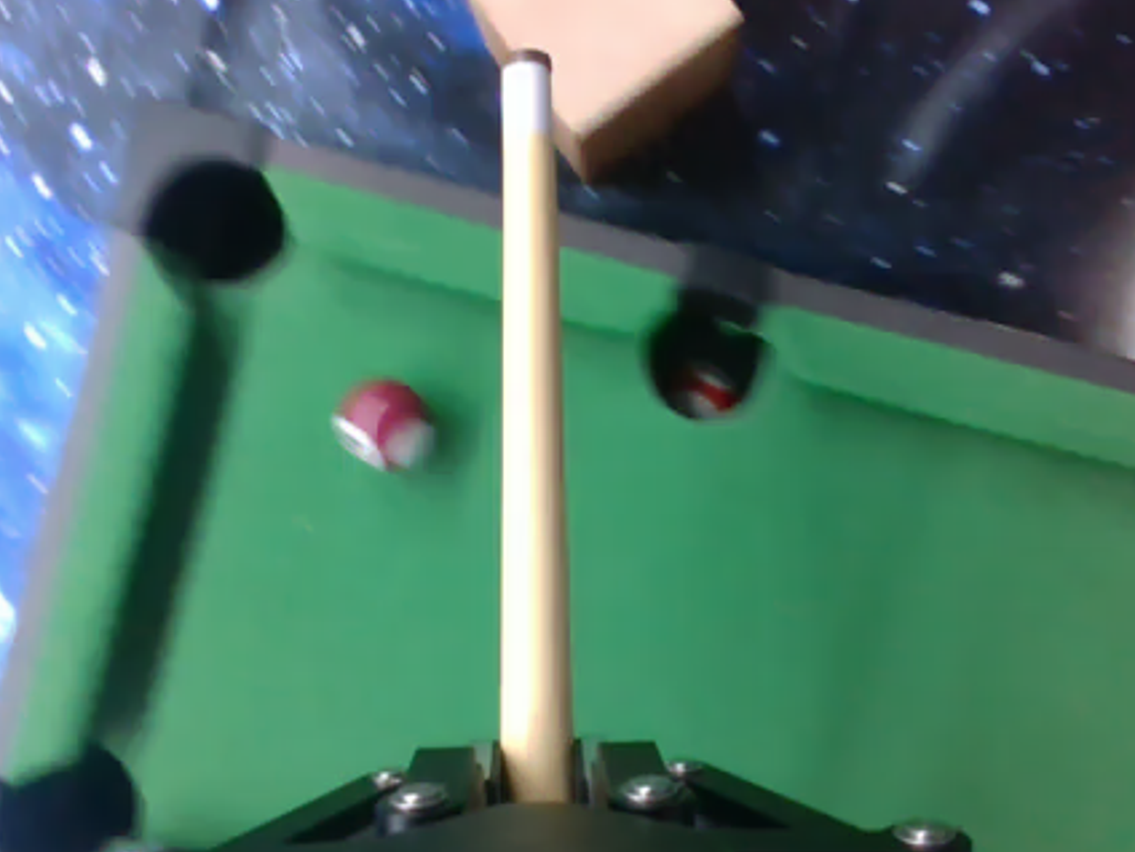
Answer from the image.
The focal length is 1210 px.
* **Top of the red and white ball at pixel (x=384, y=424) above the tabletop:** 74 mm
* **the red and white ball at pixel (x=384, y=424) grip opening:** 26 mm
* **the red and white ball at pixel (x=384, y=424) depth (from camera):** 326 mm
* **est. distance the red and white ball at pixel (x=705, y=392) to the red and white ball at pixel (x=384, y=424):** 99 mm
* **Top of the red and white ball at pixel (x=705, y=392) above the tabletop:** 35 mm
